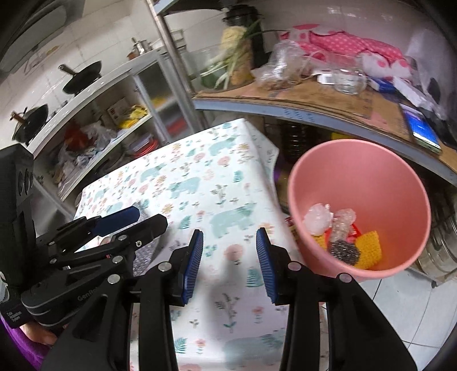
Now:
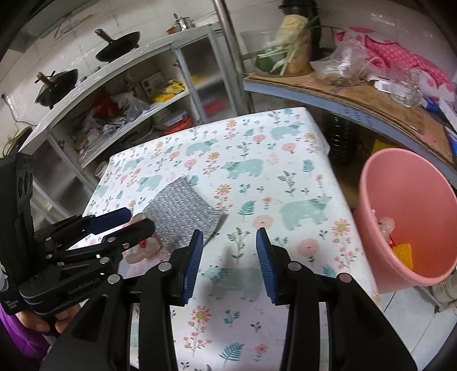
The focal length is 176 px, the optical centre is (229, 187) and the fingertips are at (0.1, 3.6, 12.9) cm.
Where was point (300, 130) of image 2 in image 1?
[236, 142]
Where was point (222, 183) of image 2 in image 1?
[166, 203]
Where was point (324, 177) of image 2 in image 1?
[251, 185]
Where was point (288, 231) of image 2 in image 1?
[217, 239]
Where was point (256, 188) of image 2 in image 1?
[192, 204]
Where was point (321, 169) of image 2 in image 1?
[249, 177]
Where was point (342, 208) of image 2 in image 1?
[267, 212]
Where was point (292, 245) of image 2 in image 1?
[219, 252]
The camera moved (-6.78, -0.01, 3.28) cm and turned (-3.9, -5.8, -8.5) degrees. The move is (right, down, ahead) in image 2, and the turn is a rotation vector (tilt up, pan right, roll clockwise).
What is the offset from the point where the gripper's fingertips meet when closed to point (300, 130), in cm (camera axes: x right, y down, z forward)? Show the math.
Match in image 1: (236, 142)
Lens distortion: too large to triangulate
Depth by eye ≈ 28.2 cm
Right of the camera ≈ 12.7 cm
Down from the camera ≈ -10.1 cm
Offset = (right, down, depth) - fingertips = (12.7, -10.1, 28.2) - (0.1, 3.6, 12.9) = (12.6, -13.7, 15.3) cm
Between the fingers? no
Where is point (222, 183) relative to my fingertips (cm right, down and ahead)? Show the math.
Match in image 1: (166, 203)
Lens distortion: too large to triangulate
Depth by eye ≈ 26.2 cm
Right of the camera = (x - centre x) × depth / focal length = (222 - 229) × 26.2 / 176 = -1.0 cm
Down from the camera = (y - centre y) × depth / focal length = (183 - 187) × 26.2 / 176 = -0.6 cm
Offset = (right, down, depth) - fingertips = (-1.0, -0.6, 26.2) - (0.1, 3.6, 12.9) = (-1.1, -4.2, 13.3) cm
Between the fingers? no
